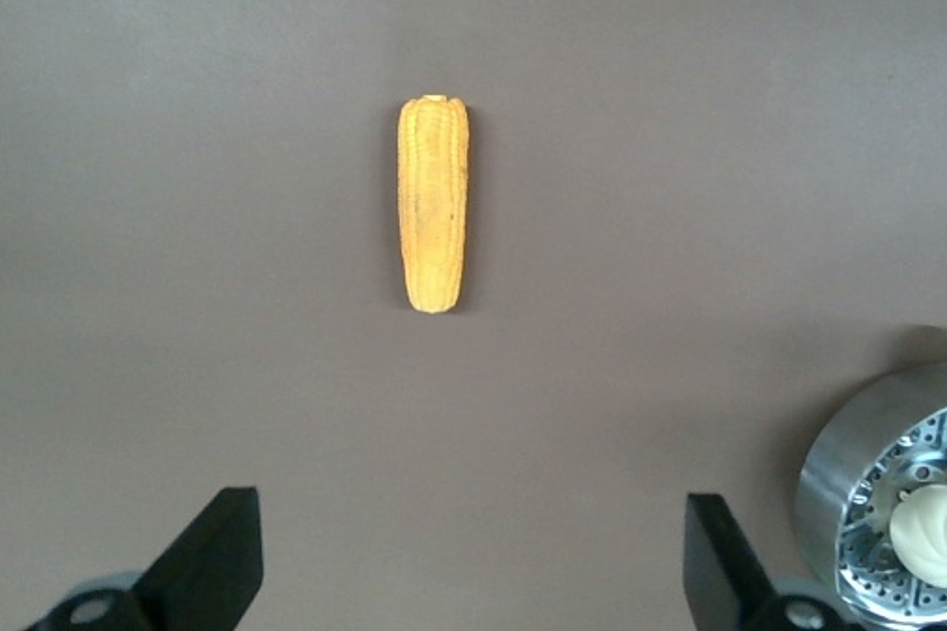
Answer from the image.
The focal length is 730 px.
Query: What lateral correction lines the TCP up with the corn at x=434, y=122?
Result: It's 5 cm left.
Query: From the tips of the fingers, how far forward along the approach axis is the corn?
Result: I'd say 35 cm.
Query: by how far is the corn above or below the gripper axis in the wrist cam image
Result: A correction of 11 cm up.
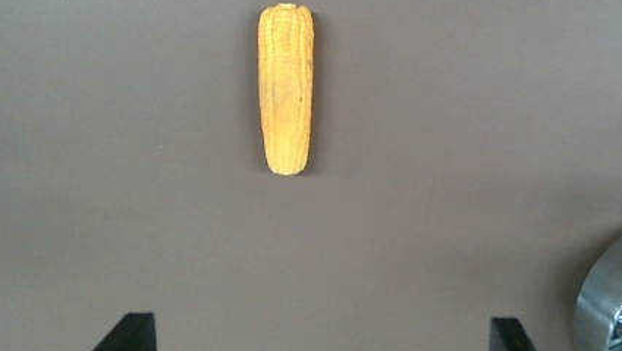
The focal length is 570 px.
Query: What lateral correction lines the TCP up with the corn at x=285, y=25?
Result: It's 6 cm left.
Query: From the tips of the fingers, how far forward along the approach axis is the corn?
Result: I'd say 35 cm.
Query: by how far is the corn above or below the gripper axis in the wrist cam image
Result: A correction of 11 cm up.
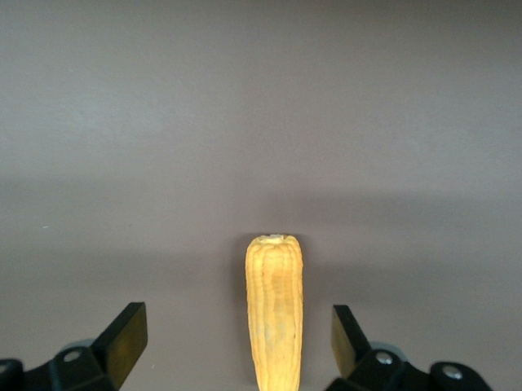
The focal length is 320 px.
Query: What lateral correction lines the TCP up with the corn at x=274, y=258?
Result: It's 2 cm right.
Query: From the tips of the fingers, how far forward along the approach axis is the corn?
Result: I'd say 9 cm.
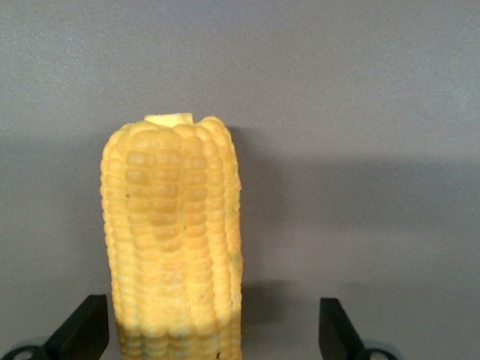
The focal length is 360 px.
Query: What lateral correction lines the TCP up with the corn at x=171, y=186?
Result: It's 1 cm left.
